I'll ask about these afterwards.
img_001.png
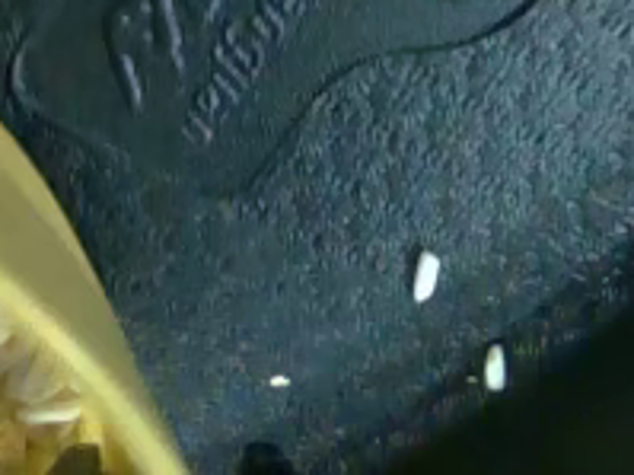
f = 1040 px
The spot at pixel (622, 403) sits 0.124 m from the camera.
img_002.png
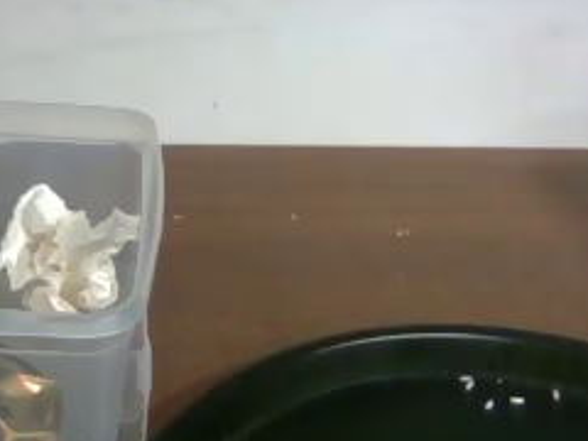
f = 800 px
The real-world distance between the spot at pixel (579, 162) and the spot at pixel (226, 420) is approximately 0.461 m.
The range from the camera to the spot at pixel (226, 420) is 0.345 m.
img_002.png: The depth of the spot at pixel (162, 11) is 0.585 m.
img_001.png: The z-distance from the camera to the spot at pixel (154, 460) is 0.078 m.
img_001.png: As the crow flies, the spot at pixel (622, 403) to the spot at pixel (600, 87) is 0.037 m.
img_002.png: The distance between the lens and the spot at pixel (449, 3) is 0.642 m.
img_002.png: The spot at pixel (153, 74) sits 0.604 m from the camera.
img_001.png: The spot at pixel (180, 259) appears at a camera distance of 0.111 m.
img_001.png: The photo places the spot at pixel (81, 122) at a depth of 0.100 m.
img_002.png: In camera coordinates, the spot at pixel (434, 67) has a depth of 0.663 m.
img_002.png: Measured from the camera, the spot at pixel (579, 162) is 0.703 m away.
